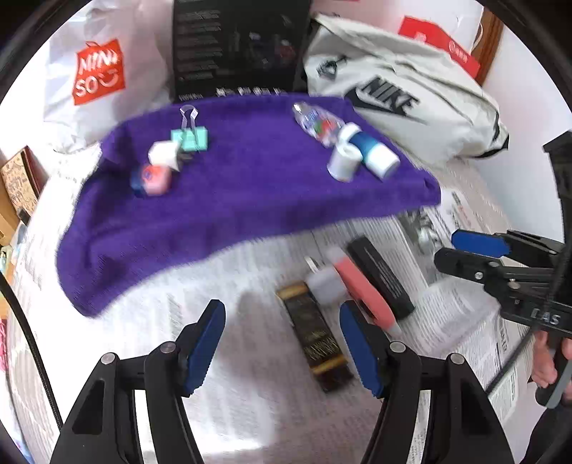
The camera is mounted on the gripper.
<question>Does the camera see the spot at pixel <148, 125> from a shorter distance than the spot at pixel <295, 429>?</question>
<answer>No</answer>
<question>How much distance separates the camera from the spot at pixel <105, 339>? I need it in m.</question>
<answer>0.11 m</answer>
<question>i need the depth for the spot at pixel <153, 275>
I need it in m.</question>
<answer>0.15 m</answer>
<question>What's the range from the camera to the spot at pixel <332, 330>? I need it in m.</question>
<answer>0.14 m</answer>
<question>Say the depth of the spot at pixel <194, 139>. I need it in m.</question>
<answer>0.21 m</answer>
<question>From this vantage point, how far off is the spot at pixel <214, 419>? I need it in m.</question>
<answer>0.10 m</answer>
